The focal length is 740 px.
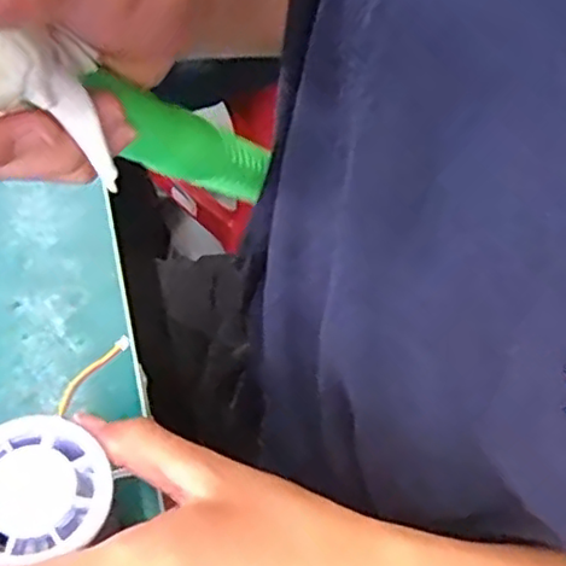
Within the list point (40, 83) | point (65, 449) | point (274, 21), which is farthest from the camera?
point (274, 21)

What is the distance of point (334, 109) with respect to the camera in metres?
0.290

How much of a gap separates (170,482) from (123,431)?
27mm

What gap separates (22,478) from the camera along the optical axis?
0.268 metres

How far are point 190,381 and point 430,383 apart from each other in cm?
29.4

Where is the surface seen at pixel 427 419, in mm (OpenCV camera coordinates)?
(54, 52, 282)

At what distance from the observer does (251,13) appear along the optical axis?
0.302m

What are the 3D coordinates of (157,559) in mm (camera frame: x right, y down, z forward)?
(-41, 91, 241)

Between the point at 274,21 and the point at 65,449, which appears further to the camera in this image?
the point at 274,21

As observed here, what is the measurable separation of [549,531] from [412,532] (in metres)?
0.054

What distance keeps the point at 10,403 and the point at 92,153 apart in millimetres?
170

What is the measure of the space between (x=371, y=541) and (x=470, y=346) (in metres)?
0.086

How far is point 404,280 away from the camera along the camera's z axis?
0.866 feet

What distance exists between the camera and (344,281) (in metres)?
0.298

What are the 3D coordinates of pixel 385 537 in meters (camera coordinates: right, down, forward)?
(0.038, 0.097, 0.282)

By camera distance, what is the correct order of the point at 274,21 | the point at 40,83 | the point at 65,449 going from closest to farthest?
the point at 40,83 < the point at 65,449 < the point at 274,21

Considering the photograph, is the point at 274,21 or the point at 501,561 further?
the point at 274,21

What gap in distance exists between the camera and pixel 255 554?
0.825 ft

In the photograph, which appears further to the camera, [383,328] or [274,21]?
[274,21]

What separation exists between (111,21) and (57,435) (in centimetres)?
15.5

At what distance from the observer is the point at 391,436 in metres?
0.304

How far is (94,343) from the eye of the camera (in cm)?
36.1

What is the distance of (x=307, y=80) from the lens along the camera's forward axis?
0.315 metres
